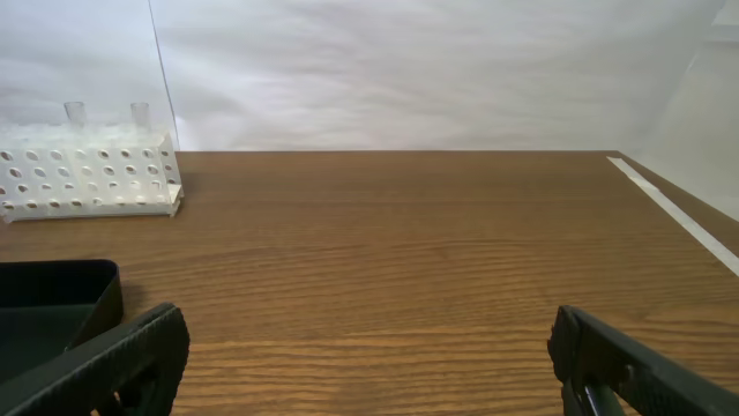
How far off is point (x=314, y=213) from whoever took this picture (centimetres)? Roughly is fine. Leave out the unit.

47

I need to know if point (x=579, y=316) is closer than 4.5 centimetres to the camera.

No

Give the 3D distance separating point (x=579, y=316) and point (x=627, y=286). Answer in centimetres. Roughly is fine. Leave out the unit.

37

